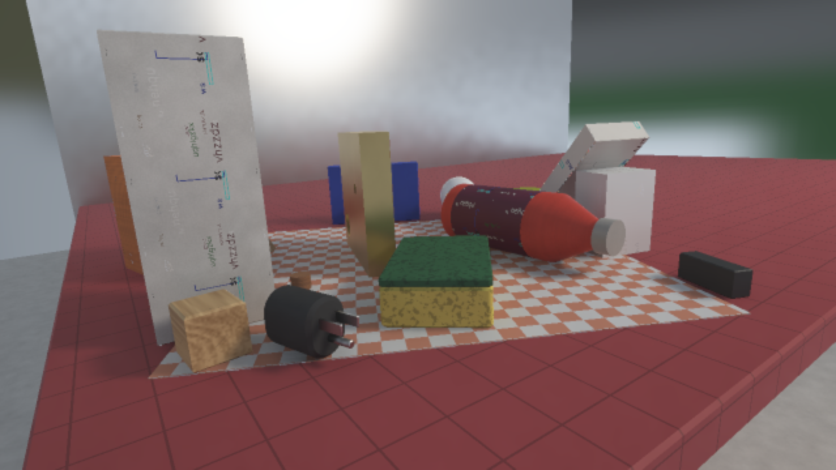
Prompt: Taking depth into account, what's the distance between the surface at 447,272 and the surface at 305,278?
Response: 13 cm.

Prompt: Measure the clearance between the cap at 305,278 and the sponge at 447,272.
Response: 7 cm.

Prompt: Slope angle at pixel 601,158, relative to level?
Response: 44°.

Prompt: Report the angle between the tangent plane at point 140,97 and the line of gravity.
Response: 0°.

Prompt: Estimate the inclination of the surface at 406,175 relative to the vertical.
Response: 0°.

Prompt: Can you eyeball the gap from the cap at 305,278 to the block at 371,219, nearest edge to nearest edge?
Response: 5 cm.

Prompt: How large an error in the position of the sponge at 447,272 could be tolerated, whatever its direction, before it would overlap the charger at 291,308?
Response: 3 cm.

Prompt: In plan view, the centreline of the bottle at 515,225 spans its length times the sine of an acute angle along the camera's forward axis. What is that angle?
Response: 52°.

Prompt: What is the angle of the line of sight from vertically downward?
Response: 76°.

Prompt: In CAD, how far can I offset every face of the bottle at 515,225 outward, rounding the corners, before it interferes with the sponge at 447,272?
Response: 4 cm.

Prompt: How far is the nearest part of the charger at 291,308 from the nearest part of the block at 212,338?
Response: 1 cm.

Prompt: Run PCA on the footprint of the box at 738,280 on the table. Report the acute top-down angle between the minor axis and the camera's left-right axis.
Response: 11°.

